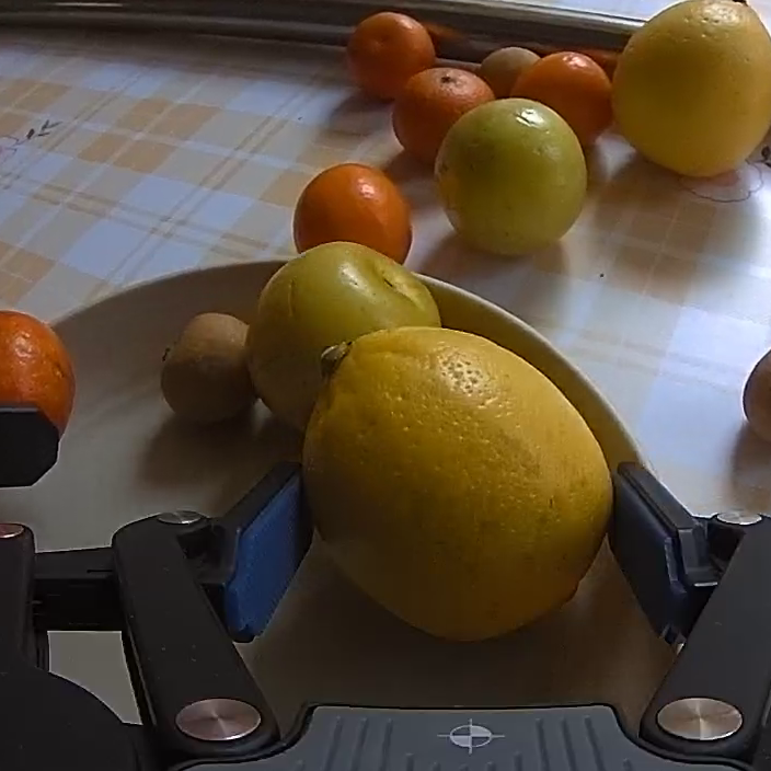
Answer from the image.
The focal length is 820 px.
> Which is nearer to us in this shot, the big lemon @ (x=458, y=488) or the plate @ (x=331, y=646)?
The big lemon
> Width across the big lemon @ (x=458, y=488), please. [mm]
51 millimeters
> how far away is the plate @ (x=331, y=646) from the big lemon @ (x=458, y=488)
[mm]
75 millimeters
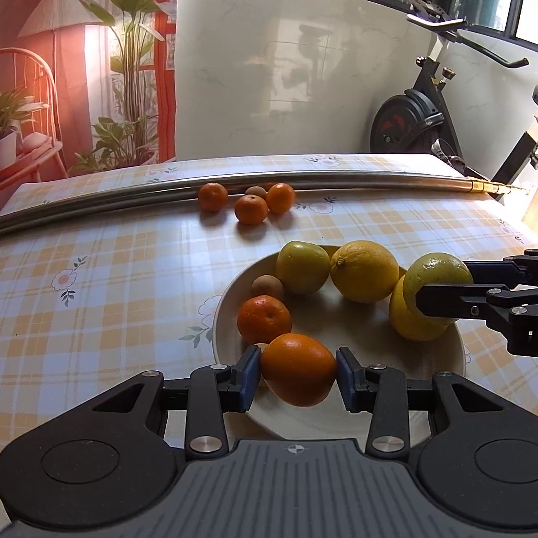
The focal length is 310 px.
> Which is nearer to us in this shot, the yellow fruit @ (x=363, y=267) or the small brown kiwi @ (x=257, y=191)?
The yellow fruit
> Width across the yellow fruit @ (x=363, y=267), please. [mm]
54 millimeters
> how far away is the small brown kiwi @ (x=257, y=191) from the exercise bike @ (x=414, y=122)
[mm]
1102 millimeters
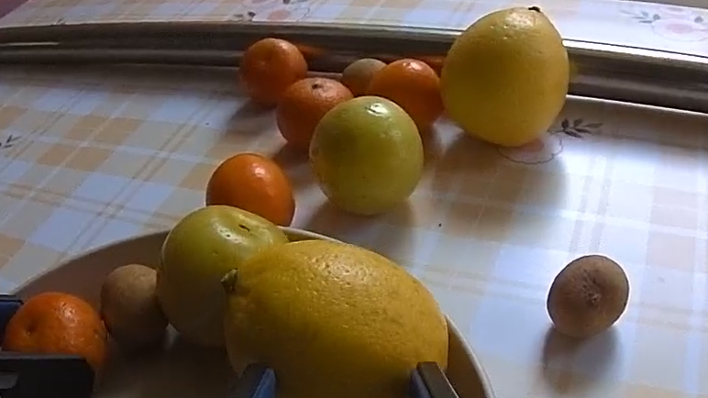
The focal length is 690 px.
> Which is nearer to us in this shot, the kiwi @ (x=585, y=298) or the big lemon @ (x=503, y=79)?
The kiwi
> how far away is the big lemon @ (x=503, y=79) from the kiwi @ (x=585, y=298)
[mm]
110 millimeters
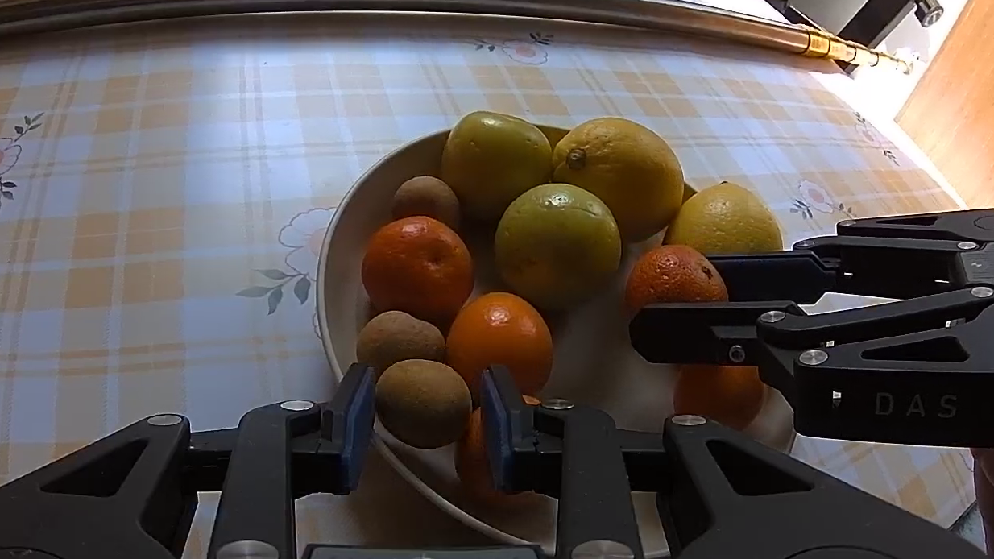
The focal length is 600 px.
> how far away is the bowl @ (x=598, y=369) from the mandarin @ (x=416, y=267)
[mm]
82 millimeters
